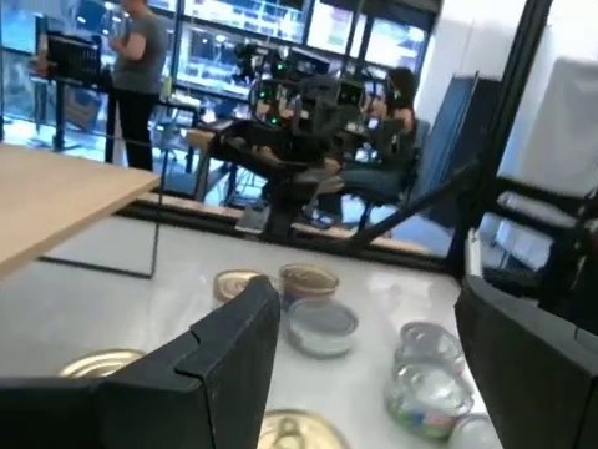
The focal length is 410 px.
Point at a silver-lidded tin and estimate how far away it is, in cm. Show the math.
Location: (429, 393)
Edge pixels: (392, 376), (458, 418)
Size in pixels = √((458 − 392)² + (418 − 376)²) = 78 px
Real size ≈ 7.2 cm
Distance = focal length × real size / size in pixels = 410 × 7.2 / 78 = 37.8 cm
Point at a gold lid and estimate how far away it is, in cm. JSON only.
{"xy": [295, 429], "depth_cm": 30.5}
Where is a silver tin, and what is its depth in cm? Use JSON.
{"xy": [320, 319], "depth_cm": 49.2}
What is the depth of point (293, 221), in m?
0.79
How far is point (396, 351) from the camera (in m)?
0.51
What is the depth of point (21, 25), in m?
3.52
